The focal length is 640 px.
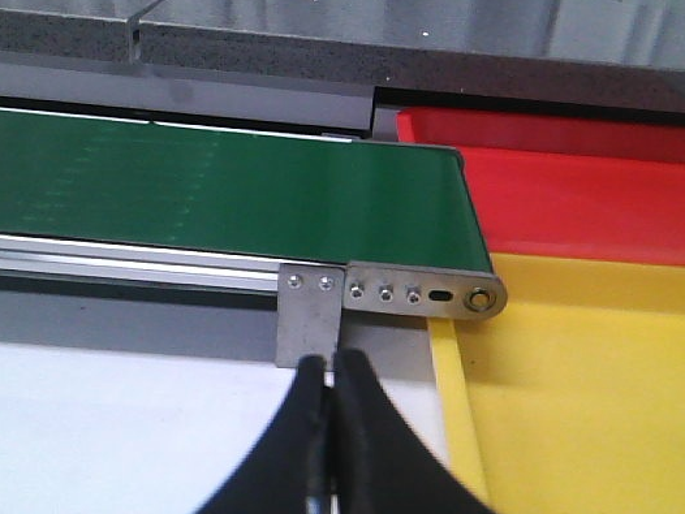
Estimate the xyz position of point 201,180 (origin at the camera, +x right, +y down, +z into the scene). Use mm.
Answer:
(-85, -46, 381)

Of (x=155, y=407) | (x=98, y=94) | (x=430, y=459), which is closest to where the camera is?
(x=430, y=459)

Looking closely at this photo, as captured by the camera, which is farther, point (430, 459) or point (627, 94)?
point (627, 94)

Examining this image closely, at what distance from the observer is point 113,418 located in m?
0.317

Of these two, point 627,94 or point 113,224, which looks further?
point 627,94

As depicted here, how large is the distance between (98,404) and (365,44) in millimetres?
384

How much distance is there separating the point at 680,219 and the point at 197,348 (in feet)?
1.315

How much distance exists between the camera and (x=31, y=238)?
1.034 feet

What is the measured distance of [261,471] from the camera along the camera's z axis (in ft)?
0.254

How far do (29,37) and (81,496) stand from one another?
0.453 m

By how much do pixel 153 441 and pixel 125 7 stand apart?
45.2cm

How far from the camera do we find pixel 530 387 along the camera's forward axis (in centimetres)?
35.4

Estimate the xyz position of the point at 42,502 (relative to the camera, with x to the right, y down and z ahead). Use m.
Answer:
(-0.128, 0.104, 0.277)

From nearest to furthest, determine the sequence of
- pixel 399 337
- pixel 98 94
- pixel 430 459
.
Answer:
1. pixel 430 459
2. pixel 399 337
3. pixel 98 94

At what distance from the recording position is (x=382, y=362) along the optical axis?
0.364m

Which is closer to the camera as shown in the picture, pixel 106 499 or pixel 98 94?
pixel 106 499

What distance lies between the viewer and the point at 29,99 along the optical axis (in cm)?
62.2

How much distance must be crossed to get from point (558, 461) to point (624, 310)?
144 millimetres

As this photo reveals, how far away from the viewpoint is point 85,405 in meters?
0.322

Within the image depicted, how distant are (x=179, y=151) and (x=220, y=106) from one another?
225 mm

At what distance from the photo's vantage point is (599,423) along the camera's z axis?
13.25 inches

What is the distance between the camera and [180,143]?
0.420 meters

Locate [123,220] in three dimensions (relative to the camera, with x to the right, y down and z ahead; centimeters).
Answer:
(-11.6, -1.9, 33.6)
